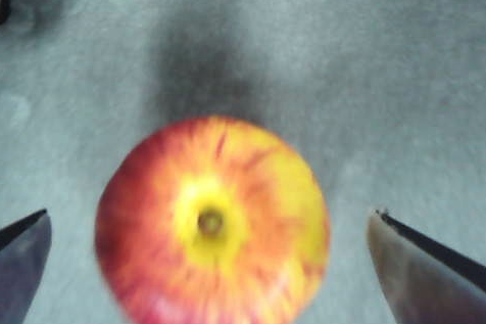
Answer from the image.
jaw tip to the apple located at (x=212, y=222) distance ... 0.5 centimeters
